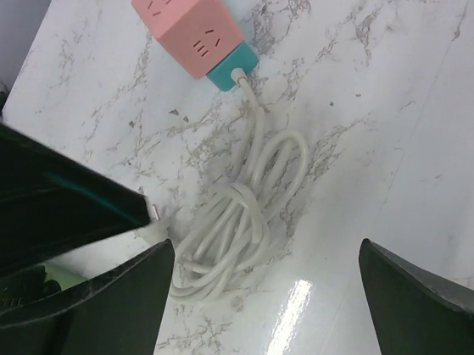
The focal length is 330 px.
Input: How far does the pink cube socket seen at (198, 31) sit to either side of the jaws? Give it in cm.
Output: left by 5.4
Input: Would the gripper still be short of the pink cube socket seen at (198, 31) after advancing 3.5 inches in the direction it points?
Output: yes
